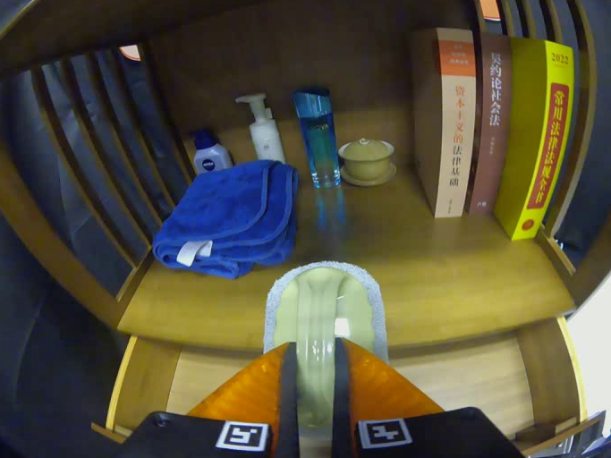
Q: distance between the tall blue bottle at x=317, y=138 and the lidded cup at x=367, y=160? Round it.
0.08 m
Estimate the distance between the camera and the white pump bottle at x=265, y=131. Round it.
0.45 m
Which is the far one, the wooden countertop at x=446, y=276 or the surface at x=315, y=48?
The surface at x=315, y=48
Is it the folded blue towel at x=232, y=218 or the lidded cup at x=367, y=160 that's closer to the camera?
The folded blue towel
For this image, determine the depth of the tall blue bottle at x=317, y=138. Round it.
0.42 m
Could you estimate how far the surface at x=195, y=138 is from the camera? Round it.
0.46 m
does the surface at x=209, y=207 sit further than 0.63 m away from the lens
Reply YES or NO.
NO
